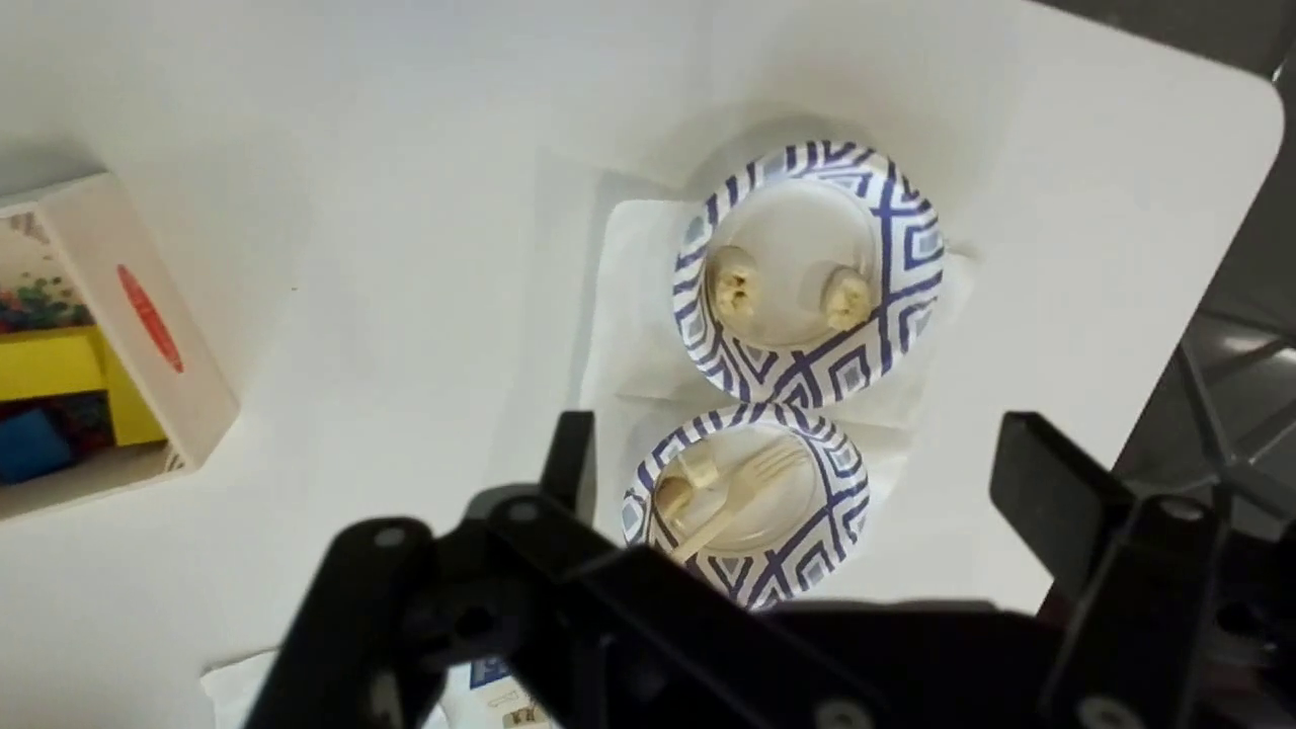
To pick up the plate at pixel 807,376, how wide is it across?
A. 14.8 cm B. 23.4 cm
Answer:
A.
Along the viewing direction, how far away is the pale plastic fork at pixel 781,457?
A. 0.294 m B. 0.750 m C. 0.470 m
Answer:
C.
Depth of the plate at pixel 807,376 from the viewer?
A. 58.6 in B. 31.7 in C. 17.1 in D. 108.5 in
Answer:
C.
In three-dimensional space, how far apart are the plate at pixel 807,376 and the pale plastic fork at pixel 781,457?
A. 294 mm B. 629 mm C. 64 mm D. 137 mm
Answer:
C.
